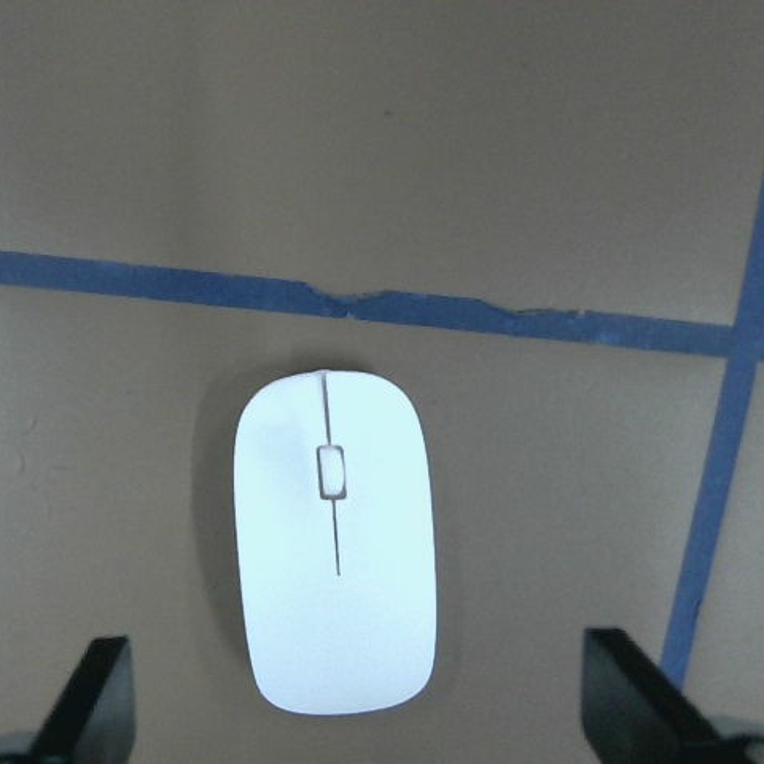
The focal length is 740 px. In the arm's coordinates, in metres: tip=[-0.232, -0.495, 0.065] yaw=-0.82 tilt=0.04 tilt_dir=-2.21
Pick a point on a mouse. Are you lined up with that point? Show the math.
Mouse: at (331, 462)
Spot straight below the gripper: (338, 556)
Gap right in the image ≈ -0.001 m
Gap up in the image ≈ 0.027 m
Image right, in the arm's axes = (cos(yaw), sin(yaw)) = (cos(-0.82), sin(-0.82)) = (0.682, -0.731)
Image up, in the arm's axes = (-sin(yaw), cos(yaw)) = (0.731, 0.682)
Move = gap right × image right + gap up × image up = -0.001 × (0.682, -0.731) + 0.027 × (0.731, 0.682) = (0.019, 0.019) m
New position = tip + move = (-0.232, -0.495) + (0.019, 0.019) = (-0.213, -0.476) m
Length of the move = √(0.019² + 0.019²) = 0.027 m
Lined up (within 0.02 m)? 0.027 ≥ 0.02, so no
